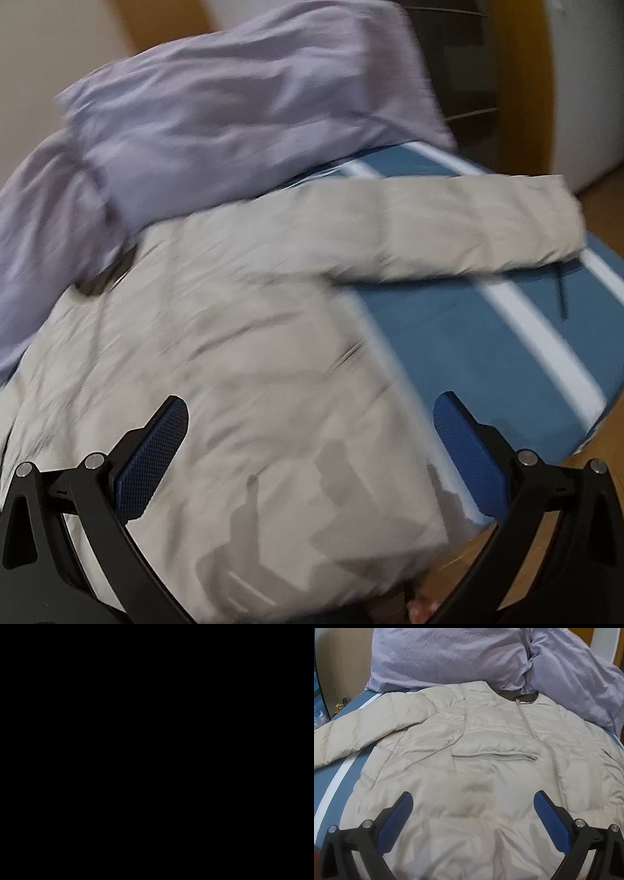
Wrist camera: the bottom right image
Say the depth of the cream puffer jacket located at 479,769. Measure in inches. 7.3 inches.
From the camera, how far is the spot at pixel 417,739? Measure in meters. Depth: 0.231 meters.
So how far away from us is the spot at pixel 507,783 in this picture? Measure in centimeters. The depth is 17.1 centimeters.
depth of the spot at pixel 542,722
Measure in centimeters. I'd say 33.9 centimeters.
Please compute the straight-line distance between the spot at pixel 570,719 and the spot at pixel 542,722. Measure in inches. My estimate is 6.1 inches.
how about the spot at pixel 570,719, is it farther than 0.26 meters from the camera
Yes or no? yes
